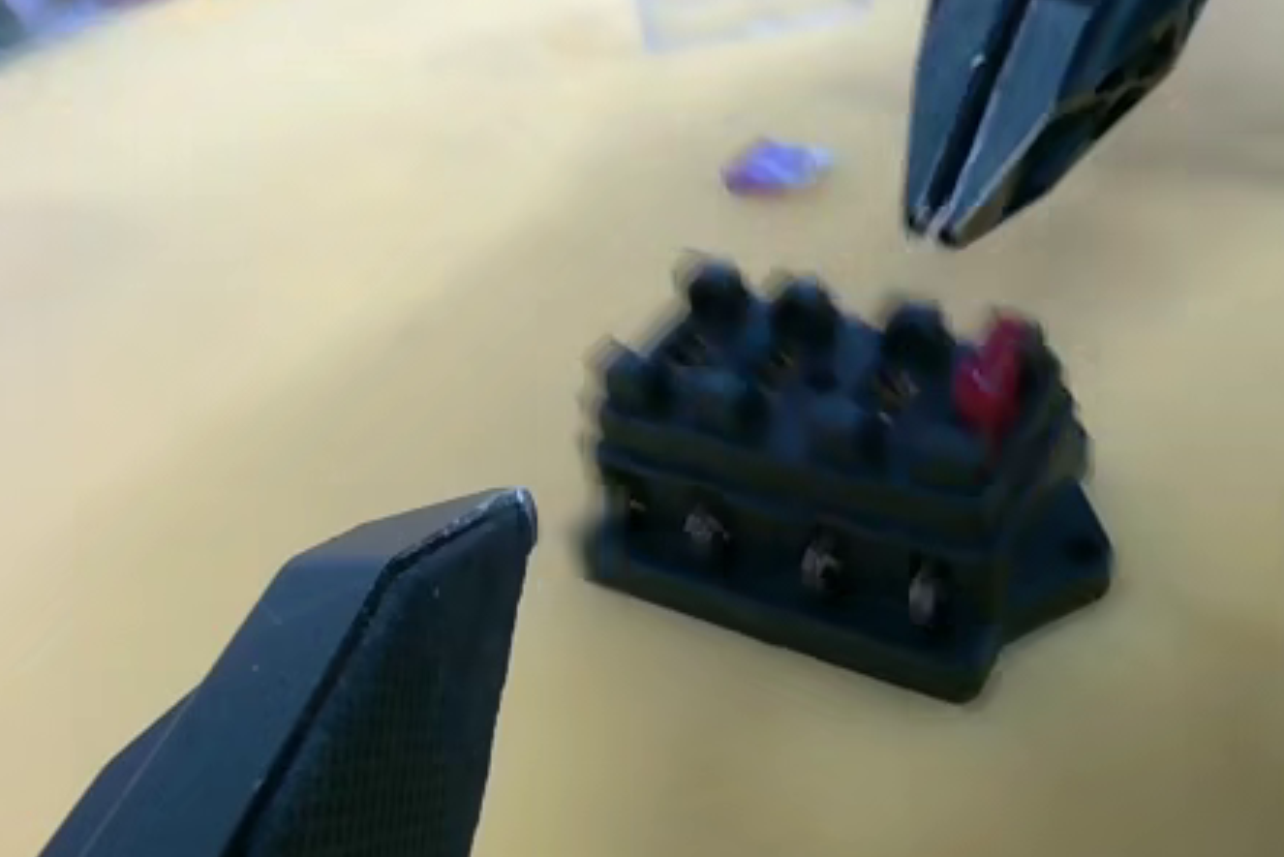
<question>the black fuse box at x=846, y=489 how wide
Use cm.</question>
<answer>The black fuse box at x=846, y=489 has a width of 4.8 cm.</answer>
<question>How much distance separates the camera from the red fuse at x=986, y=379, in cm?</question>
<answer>From the viewpoint of this photo, the red fuse at x=986, y=379 is 14.6 cm away.</answer>
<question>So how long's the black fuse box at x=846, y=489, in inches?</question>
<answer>The object referred to as the black fuse box at x=846, y=489 is roughly 2.9 in long.</answer>
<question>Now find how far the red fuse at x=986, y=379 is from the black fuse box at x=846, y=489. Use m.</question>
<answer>The distance of the black fuse box at x=846, y=489 from the red fuse at x=986, y=379 is about 0.023 m.</answer>
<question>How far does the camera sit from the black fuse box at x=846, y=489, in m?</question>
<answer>The range from the camera to the black fuse box at x=846, y=489 is 0.150 m.</answer>
